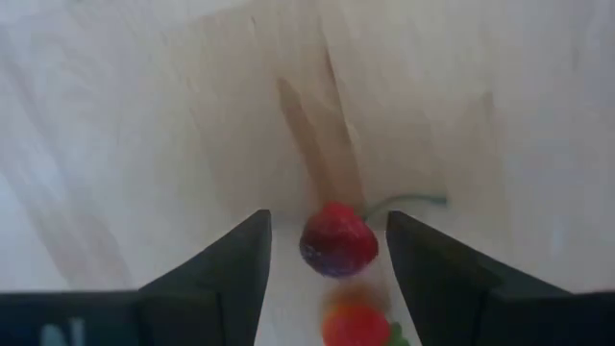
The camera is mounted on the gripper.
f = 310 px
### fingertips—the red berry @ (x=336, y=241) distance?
1.1 centimetres.

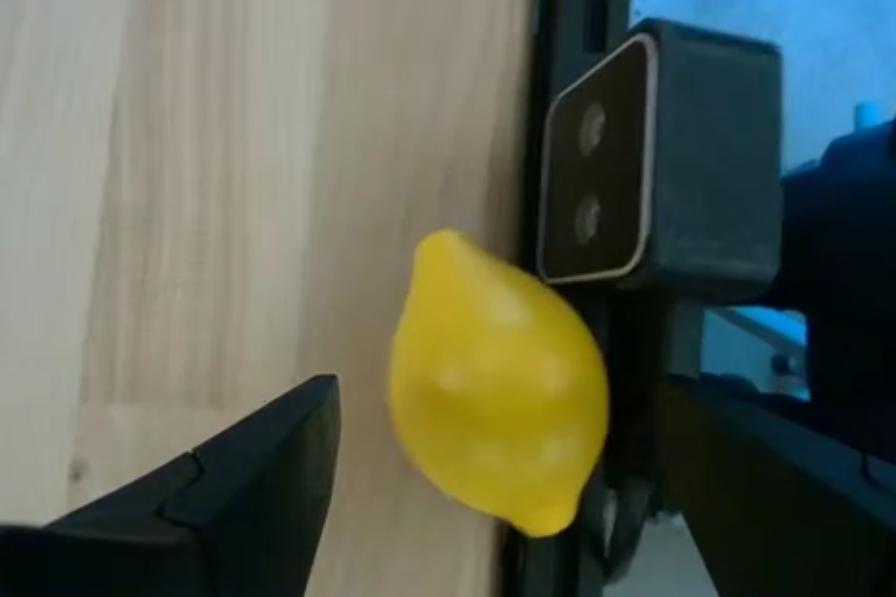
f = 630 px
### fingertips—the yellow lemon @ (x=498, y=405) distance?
0.5 centimetres.

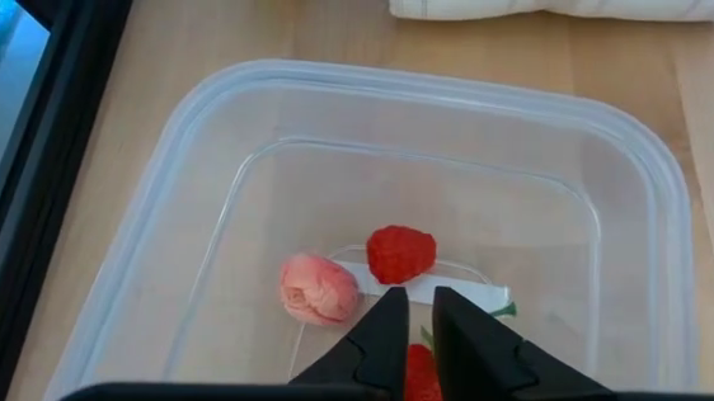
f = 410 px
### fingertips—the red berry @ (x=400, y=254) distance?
5.5 centimetres.

